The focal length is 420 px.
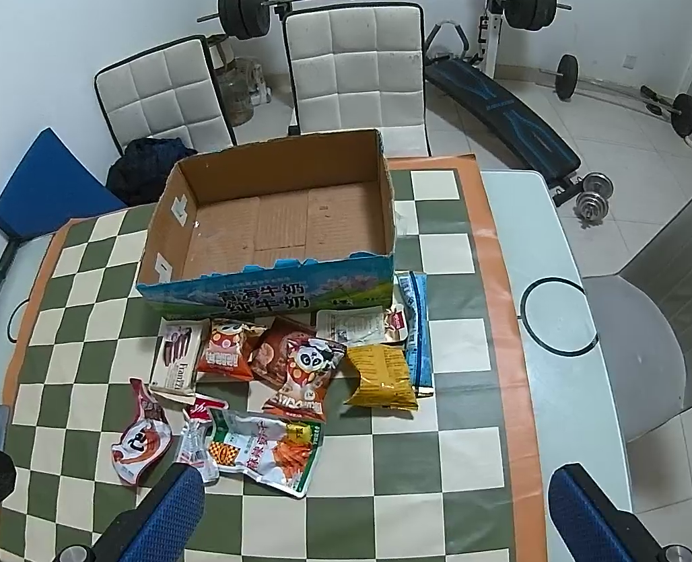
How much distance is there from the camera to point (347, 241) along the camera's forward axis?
0.653m

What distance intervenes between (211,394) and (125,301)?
26.1 centimetres

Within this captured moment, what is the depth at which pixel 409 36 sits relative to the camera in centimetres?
109.5

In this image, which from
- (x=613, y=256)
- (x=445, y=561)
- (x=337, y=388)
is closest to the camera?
(x=445, y=561)

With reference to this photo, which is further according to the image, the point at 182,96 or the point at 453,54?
the point at 453,54

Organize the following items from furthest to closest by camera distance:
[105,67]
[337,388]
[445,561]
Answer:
[105,67]
[337,388]
[445,561]

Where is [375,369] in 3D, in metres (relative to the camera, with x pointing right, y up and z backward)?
(0.034, -0.105, -0.484)

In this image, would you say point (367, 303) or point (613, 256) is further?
point (613, 256)

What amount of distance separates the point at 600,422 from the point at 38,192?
1.182 metres

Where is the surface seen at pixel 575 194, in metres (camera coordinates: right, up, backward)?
(0.999, 0.421, -1.630)

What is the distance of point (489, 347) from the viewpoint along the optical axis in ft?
1.746

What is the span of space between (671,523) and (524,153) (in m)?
1.601

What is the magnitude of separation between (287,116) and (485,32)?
117.5cm

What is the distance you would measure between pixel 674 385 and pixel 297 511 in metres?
0.913

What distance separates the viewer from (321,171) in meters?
0.699

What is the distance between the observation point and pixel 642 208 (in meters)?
1.625

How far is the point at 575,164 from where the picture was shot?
162.8 centimetres

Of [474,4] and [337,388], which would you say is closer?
[337,388]

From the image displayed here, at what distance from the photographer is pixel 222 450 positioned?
46.5 cm

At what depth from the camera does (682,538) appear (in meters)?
0.836

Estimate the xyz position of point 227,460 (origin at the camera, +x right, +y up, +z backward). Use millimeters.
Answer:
(-147, -213, -459)

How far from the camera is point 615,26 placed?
1.751 m

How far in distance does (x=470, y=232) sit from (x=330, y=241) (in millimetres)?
220
